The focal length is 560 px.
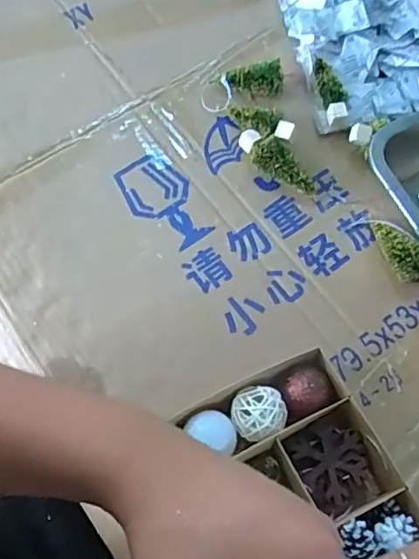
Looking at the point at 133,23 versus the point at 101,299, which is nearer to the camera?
the point at 101,299

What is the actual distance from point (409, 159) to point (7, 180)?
14.29 inches

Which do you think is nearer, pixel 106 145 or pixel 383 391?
pixel 383 391

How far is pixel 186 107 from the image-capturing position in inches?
21.34

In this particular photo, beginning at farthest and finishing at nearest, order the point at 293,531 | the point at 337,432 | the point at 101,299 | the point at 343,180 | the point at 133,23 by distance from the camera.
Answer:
the point at 133,23 > the point at 343,180 > the point at 101,299 > the point at 337,432 > the point at 293,531

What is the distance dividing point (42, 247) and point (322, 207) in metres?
0.25

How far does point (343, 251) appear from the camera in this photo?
491 millimetres

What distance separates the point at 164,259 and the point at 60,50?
0.26 m

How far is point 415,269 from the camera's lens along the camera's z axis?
455 mm

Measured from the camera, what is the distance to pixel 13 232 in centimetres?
49.0

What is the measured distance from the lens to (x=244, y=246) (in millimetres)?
491

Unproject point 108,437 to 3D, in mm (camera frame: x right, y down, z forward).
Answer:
(-47, 73, 258)

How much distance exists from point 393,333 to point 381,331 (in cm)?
1.0

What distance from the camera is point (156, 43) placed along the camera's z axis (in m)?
0.57

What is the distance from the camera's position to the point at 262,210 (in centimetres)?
50.7

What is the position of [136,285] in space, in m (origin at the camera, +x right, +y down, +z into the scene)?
(-0.062, 0.005, 0.474)

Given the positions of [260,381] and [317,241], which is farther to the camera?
[317,241]

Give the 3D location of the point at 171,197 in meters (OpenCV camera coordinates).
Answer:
(-0.035, -0.074, 0.508)

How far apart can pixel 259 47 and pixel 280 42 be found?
0.02 m

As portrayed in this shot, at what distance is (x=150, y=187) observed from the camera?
51.1cm

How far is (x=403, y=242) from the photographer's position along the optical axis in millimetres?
468

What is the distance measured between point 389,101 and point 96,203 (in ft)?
0.96

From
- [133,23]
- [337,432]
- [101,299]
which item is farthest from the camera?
[133,23]
